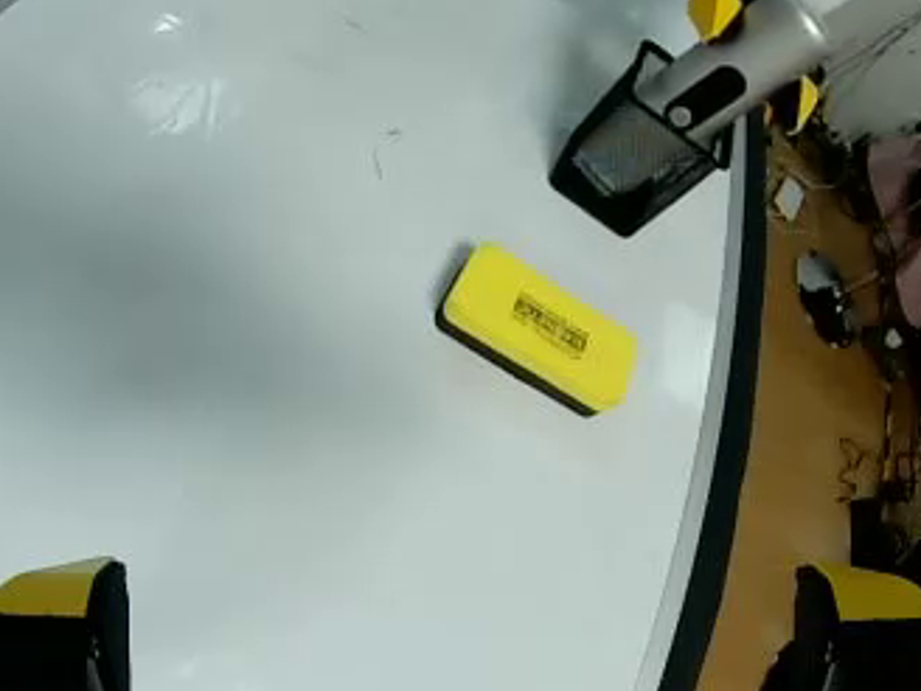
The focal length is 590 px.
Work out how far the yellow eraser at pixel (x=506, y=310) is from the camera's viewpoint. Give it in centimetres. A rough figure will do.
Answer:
31 cm
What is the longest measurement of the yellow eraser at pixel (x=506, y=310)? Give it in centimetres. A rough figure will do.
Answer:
11 cm
